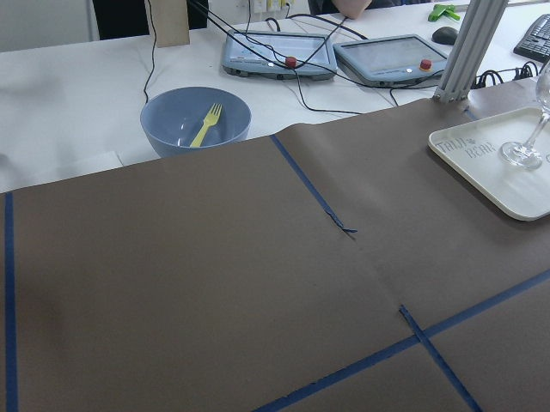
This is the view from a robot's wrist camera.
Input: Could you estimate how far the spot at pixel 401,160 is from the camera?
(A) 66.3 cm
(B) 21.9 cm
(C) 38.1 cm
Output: A
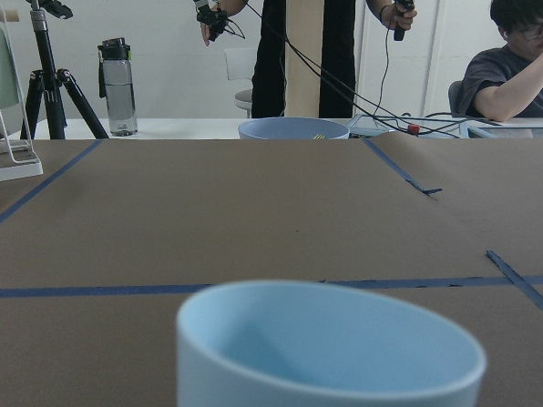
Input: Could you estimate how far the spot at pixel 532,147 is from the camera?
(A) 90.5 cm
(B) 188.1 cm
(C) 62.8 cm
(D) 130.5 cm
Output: C
